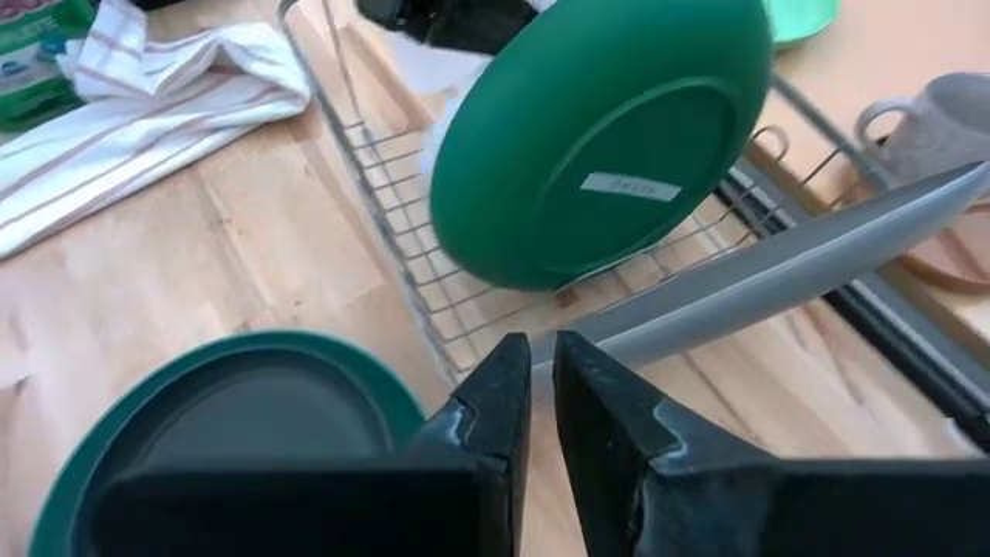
Q: Would a 87 millimetres advance of the TCP along its approach vector fall short of the dark green plate @ (276, 393)? Return a boolean.
A: true
Q: Is the dark green plate @ (276, 393) on the gripper's right or left side?
A: From what I can see, left.
Q: Seen from my wrist camera, is the dark green plate @ (276, 393) above or below my line, and how far? Roughly is fine.
A: Approximately 144 millimetres down.
